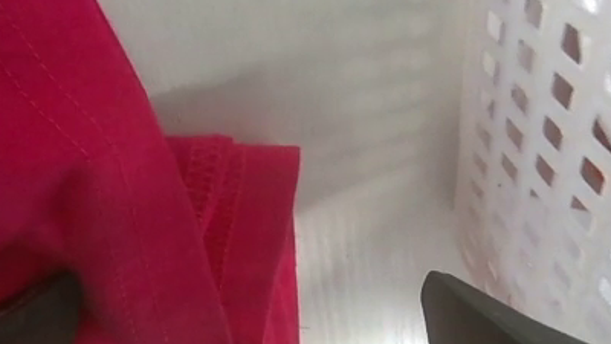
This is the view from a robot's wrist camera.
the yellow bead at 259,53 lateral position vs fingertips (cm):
Yellow bead not found.
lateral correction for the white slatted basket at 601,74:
right
